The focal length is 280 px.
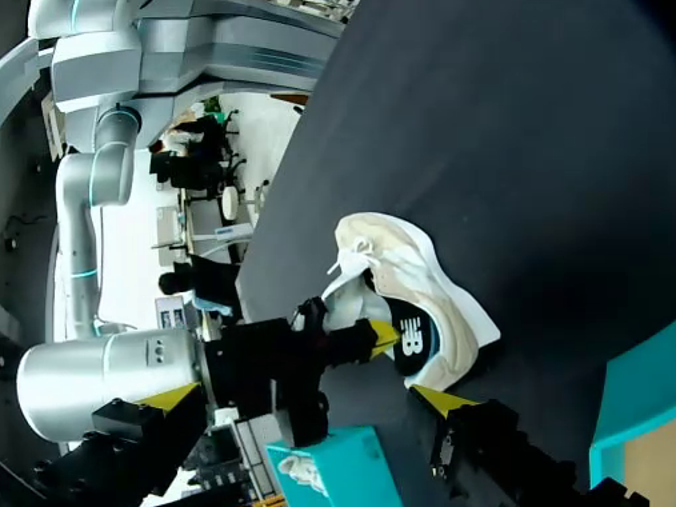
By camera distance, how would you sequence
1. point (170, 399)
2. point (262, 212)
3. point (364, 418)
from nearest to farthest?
point (170, 399)
point (364, 418)
point (262, 212)

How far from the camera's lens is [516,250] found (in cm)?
26.2

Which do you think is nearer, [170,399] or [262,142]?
[170,399]

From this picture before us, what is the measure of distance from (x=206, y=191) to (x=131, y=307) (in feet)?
6.085

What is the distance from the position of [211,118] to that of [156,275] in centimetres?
242.8

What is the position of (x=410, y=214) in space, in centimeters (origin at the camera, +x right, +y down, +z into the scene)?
(10.1, -5.6, 38.5)

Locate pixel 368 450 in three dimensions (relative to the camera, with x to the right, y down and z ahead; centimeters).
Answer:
(6.8, 36.3, 43.3)

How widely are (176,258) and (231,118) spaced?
87.89 inches

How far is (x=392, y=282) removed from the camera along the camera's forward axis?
0.295m

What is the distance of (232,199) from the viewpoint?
2.528 m

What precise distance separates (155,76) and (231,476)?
2.951 meters

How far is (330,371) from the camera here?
0.589 metres

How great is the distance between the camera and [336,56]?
0.468 m

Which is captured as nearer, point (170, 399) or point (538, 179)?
point (170, 399)

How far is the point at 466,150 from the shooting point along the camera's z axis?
0.301 m

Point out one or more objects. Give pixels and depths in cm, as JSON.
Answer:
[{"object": "shoe", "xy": [415, 278], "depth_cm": 30.2}]

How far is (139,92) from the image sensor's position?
49.9 cm

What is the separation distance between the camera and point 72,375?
12.6 centimetres
